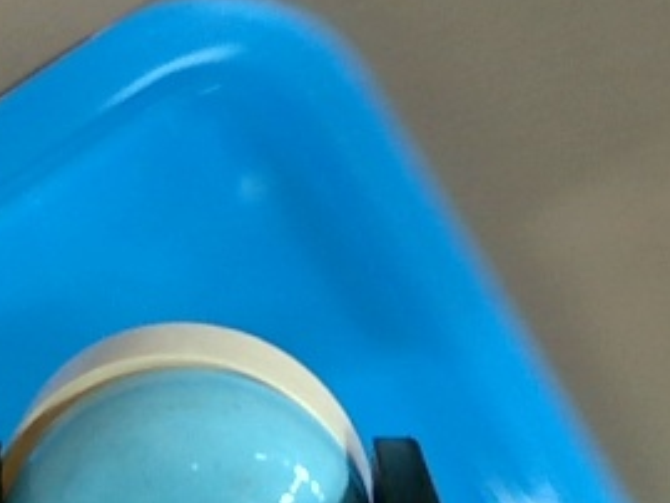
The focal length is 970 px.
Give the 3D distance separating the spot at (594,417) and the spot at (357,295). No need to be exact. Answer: 8 cm
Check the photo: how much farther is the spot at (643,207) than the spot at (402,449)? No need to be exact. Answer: 11 cm
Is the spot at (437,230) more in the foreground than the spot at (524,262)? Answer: yes
